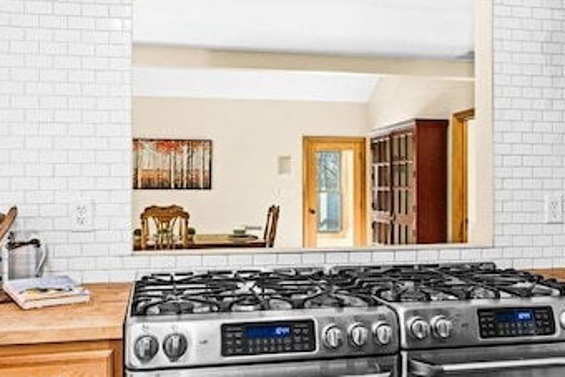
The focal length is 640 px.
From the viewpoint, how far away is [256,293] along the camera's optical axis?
1.95 m

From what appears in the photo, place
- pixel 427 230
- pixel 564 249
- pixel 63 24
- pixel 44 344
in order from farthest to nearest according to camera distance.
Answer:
pixel 427 230 > pixel 564 249 > pixel 63 24 > pixel 44 344

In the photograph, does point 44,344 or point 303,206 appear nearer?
point 44,344

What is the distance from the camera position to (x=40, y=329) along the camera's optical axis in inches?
64.0

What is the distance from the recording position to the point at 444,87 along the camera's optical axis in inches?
252

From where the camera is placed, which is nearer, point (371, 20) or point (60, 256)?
point (60, 256)

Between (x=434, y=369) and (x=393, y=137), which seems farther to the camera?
(x=393, y=137)

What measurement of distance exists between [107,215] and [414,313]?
1174 millimetres

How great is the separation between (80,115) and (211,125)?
5.35 m

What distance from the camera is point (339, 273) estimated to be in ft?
7.88

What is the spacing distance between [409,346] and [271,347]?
0.40m

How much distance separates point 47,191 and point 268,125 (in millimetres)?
5614

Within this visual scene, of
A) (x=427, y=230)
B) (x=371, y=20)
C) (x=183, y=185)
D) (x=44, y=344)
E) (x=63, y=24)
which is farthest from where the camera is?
(x=183, y=185)

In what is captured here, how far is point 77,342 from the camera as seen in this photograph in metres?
1.66

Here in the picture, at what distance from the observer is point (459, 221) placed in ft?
19.8

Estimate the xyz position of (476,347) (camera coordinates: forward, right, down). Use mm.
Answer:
(1864, 557, 461)

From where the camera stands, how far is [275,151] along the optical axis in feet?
25.6

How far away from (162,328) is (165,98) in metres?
6.14

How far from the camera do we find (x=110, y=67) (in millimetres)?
2335

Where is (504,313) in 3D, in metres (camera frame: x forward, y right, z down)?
(1.90, 0.65, 0.37)

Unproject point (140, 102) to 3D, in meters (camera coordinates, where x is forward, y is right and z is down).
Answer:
(7.45, -1.68, -1.02)

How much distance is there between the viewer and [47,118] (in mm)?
2283

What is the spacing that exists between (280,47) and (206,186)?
8.14 feet
